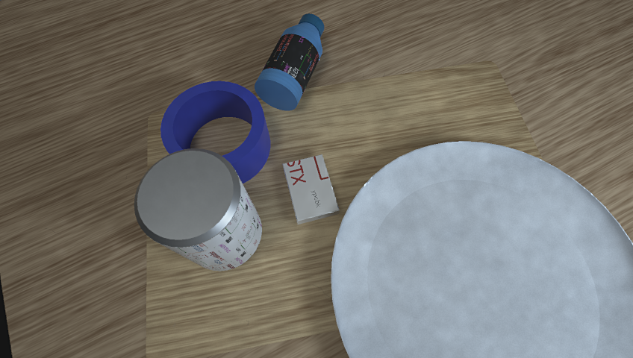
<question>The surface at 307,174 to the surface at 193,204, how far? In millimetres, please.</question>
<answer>About 139 millimeters.</answer>
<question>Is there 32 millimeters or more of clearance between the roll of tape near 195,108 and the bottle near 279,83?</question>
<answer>No.</answer>
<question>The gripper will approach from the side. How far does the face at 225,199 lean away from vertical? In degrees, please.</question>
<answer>About 90°.</answer>
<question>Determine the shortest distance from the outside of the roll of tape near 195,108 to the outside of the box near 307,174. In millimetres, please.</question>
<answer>About 20 millimeters.</answer>
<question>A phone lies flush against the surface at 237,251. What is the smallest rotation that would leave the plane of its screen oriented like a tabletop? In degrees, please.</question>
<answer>About 90°.</answer>
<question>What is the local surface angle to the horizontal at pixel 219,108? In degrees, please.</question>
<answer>About 90°.</answer>
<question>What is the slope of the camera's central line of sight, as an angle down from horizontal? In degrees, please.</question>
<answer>About 67°.</answer>
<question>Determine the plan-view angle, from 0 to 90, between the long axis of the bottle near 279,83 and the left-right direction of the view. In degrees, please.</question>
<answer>About 69°.</answer>
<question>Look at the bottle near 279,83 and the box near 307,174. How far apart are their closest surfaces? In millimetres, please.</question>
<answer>About 61 millimeters.</answer>
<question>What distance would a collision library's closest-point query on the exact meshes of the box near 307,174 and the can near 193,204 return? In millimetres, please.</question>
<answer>About 34 millimeters.</answer>
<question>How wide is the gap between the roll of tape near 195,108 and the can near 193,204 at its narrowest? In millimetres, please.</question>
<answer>About 10 millimeters.</answer>
